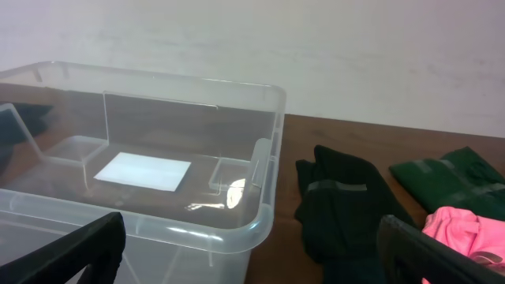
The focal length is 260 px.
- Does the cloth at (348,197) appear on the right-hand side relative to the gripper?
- Yes
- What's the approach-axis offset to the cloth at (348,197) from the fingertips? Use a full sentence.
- In the gripper's forward direction, the gap from the tips to the cloth at (348,197) measures 7.3 inches.
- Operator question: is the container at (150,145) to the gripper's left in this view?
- Yes
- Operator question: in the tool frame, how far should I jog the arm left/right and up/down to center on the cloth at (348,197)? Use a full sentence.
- To center the cloth at (348,197) on the tool axis, the gripper moves 4.7 inches to the right and 4.8 inches down.
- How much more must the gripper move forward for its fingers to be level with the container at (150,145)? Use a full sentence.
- The container at (150,145) lies ahead of the gripper tips, along the gripper axis, by 12.7 inches.
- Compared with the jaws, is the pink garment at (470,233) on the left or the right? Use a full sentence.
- The lateral correction needed for the pink garment at (470,233) is to the right.
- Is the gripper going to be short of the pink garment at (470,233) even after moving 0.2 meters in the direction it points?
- No
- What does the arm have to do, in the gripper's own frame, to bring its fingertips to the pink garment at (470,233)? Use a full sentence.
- The fingertips will meet the pink garment at (470,233) after a gripper-frame move of 9.0 inches to the right, 4.9 inches down and 5.1 inches forward.
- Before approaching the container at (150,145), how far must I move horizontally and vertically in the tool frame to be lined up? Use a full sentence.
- The in-plane displacement from the gripper axis to the container at (150,145) amounts to 6.8 inches to the left and 4.6 inches down.
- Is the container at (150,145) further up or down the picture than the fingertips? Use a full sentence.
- In the picture, the container at (150,145) appears further up.
